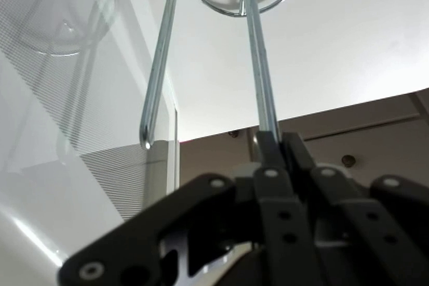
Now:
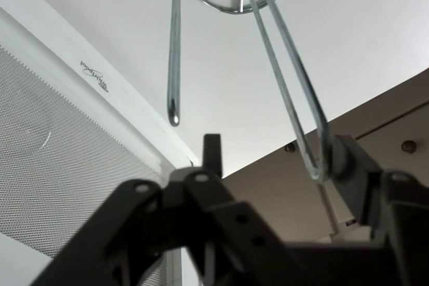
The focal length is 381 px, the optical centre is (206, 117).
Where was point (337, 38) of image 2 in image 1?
[367, 30]
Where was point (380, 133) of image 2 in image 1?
[324, 142]
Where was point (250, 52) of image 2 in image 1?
[284, 13]
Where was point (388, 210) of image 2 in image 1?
on the gripper
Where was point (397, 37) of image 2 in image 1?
[416, 49]
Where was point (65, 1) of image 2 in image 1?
out of view
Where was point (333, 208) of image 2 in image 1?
hidden
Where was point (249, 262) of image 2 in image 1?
on the gripper
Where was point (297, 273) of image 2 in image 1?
on the gripper
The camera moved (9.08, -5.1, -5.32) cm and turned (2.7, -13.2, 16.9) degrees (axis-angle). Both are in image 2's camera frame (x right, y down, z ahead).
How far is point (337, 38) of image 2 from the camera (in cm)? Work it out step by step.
Same point in image 1: (367, 30)
Lens distortion: small
With the camera's turn undone = (367, 30) rotated by (-2.7, 13.2, -16.9) degrees = (444, -23)
Shift in x = 444 - 337 = 107 px
Pixels from centre = 444 - 206 = 238 px
Depth = (focal length * move right - pixels from centre * move ahead) / shift = (381 * 9.08 - 238 * (-5.32)) / 107 = (3459.48 - (-1266.16)) / 107 = 4725.64 / 107 = 44.2 cm
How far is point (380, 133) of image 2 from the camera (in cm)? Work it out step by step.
Same point in image 1: (324, 142)
Lens distortion: small
With the camera's turn undone = (324, 142) rotated by (-2.7, 13.2, -16.9) degrees = (434, 110)
Shift in x = 434 - 380 = 54 px
Pixels from centre = 434 - 206 = 228 px
Depth = (focal length * move right - pixels from centre * move ahead) / shift = (381 * 9.08 - 228 * (-5.32)) / 54 = (3459.48 - (-1212.96)) / 54 = 4672.44 / 54 = 86.5 cm
